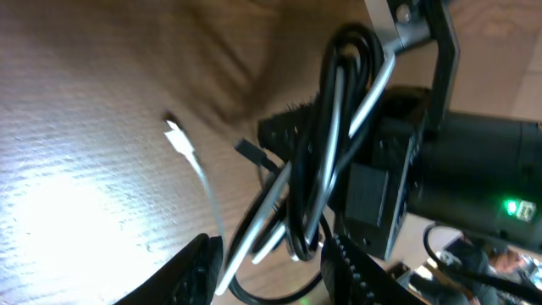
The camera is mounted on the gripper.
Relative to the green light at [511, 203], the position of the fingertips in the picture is lower.
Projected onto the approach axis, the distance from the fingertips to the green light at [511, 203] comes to 1.5 centimetres.
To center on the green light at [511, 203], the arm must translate right.
